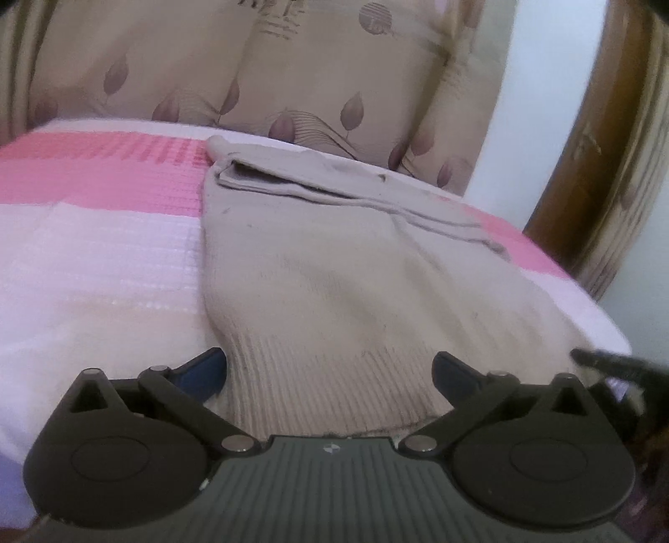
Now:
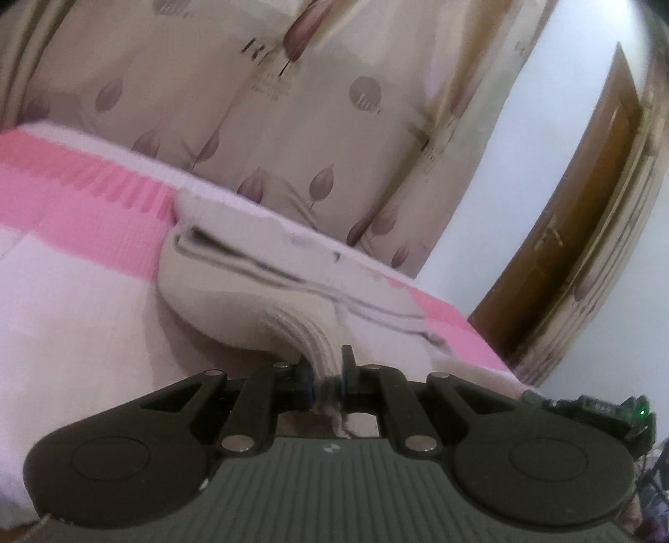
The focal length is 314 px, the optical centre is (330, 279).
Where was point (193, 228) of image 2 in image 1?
[233, 162]
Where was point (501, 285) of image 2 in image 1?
[548, 197]
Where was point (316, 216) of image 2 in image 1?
[353, 145]
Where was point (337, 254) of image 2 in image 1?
[382, 176]
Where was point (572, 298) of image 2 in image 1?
[619, 207]
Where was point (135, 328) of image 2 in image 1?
[188, 257]
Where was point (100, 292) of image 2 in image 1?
[145, 234]
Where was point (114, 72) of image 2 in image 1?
[115, 54]
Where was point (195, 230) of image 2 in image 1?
[235, 163]
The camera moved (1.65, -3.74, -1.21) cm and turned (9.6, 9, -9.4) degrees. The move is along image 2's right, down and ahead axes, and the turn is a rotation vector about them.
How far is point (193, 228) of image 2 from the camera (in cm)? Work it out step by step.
Same point in image 1: (233, 162)
Lens distortion: too large to triangulate
Estimated depth ≈ 33.1 cm
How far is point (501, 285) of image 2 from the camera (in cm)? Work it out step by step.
Same point in image 1: (548, 197)
Lens distortion: too large to triangulate
Estimated depth ≈ 104.9 cm
